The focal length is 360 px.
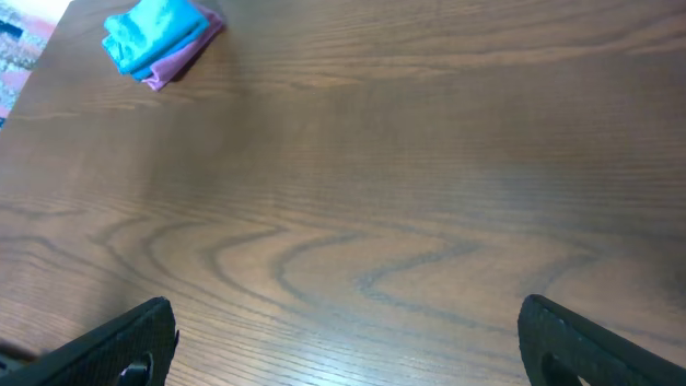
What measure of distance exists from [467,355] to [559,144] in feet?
0.622

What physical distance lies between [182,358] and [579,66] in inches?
19.01

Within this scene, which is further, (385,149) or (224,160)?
(224,160)

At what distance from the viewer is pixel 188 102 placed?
20.73 inches

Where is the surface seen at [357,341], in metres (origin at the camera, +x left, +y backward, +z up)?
(-0.012, -0.308, -0.129)

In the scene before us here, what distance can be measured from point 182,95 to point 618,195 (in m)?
0.551

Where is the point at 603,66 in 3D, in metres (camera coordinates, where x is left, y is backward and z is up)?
(-0.227, -0.307, 0.111)

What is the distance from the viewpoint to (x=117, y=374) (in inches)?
2.85

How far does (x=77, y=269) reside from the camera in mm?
495

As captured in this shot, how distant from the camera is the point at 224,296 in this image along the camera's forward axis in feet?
1.243

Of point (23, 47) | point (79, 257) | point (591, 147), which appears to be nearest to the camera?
point (591, 147)

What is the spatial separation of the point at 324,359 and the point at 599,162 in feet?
0.926

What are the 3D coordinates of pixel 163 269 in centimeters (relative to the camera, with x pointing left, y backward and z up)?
(21.8, -42.8, -9.3)

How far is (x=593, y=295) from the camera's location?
254 mm

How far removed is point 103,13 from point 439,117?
0.814m

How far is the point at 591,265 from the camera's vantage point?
0.261m

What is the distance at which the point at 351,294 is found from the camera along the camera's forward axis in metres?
0.325

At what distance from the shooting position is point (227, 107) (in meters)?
0.487

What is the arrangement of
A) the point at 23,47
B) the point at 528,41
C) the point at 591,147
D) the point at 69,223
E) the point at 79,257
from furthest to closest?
the point at 23,47, the point at 69,223, the point at 79,257, the point at 528,41, the point at 591,147

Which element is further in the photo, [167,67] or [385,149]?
[167,67]

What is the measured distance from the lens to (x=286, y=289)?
353 millimetres

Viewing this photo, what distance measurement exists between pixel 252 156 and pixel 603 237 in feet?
1.178

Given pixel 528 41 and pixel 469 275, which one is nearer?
pixel 469 275
